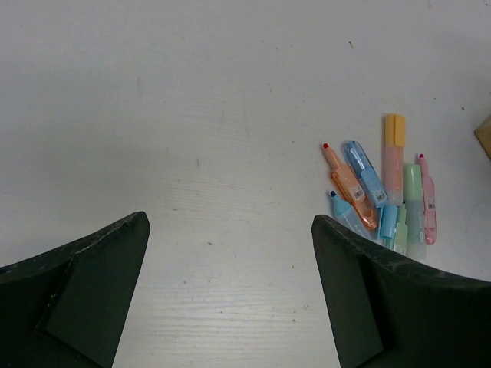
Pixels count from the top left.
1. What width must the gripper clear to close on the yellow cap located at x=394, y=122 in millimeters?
24 millimetres
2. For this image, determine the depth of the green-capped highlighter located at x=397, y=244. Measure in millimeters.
359 millimetres
